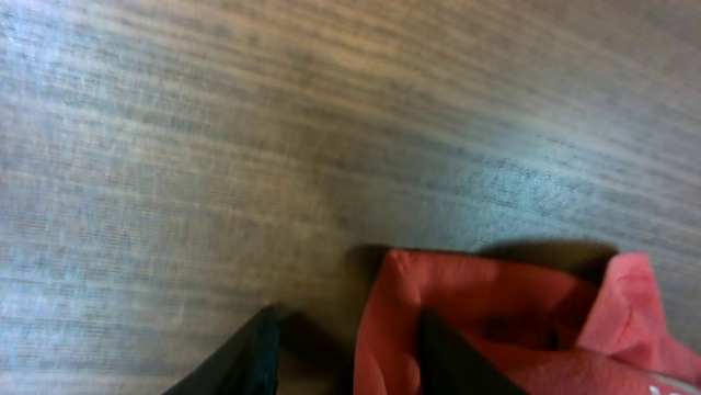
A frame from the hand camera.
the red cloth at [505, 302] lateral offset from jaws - Right: 50 mm.
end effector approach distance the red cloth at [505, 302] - 16 mm.
